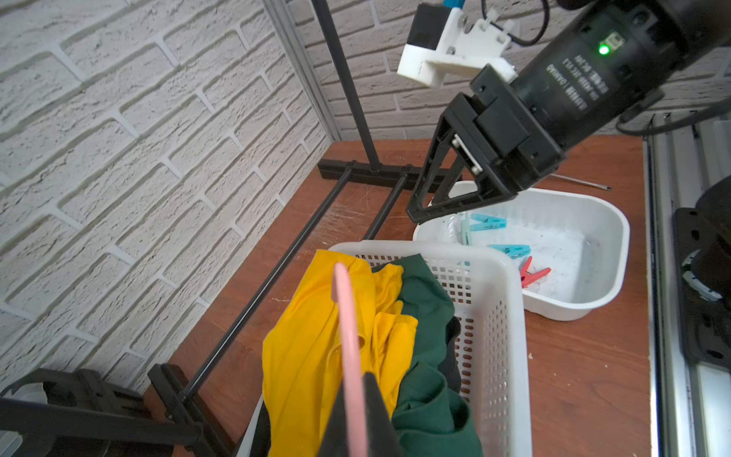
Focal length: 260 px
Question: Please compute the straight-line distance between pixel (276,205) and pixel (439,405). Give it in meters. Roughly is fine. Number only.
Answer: 0.63

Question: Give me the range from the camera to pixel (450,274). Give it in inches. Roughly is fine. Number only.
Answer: 14

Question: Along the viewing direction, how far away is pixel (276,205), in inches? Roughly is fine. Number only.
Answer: 29

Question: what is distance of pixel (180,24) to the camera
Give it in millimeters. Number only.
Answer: 488

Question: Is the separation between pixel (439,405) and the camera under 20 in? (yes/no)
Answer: yes

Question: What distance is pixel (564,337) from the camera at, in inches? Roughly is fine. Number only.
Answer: 13

